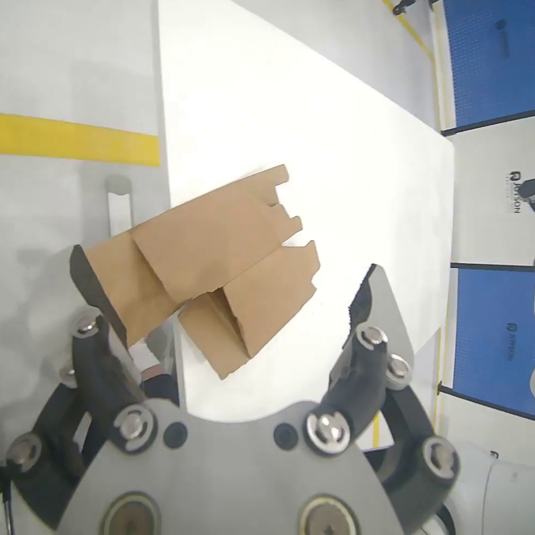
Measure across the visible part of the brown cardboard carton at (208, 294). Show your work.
True size ≈ 15.1 cm
Endpoints: (173, 208), (238, 367)
Size in pixels = √((238 - 173)² + (367 - 208)²) = 172 px
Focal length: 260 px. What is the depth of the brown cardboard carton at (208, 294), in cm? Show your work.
Depth = focal length · true size / size in pixels = 260 · 15.1 / 172 = 22.8 cm
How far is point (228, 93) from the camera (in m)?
0.244
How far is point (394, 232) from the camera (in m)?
0.525
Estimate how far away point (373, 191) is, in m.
0.450
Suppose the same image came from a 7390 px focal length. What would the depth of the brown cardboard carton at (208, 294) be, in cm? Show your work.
Depth = focal length · true size / size in pixels = 7390 · 15.1 / 172 = 648.8 cm
